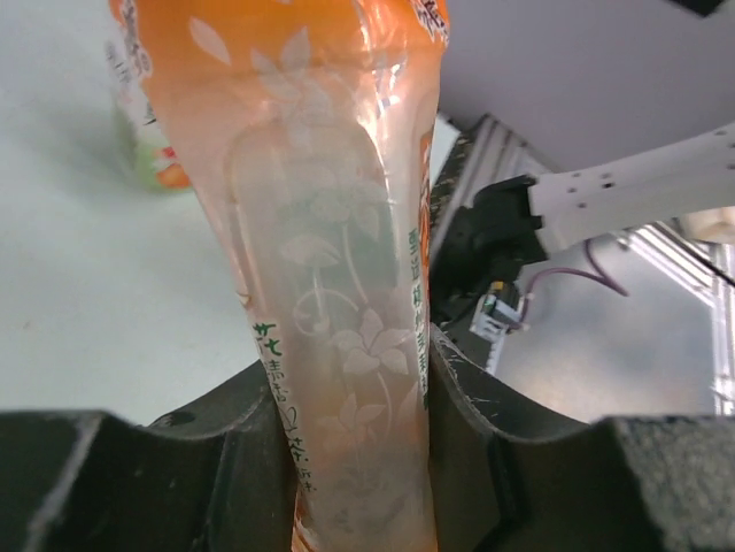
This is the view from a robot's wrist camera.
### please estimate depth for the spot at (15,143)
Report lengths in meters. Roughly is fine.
0.41

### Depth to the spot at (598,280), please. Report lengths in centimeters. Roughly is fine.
66

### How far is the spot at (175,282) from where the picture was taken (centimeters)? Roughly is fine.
42

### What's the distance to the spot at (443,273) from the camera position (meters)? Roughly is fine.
0.52

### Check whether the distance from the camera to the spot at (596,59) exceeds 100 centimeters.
No.

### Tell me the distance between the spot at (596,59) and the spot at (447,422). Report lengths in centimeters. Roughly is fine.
67

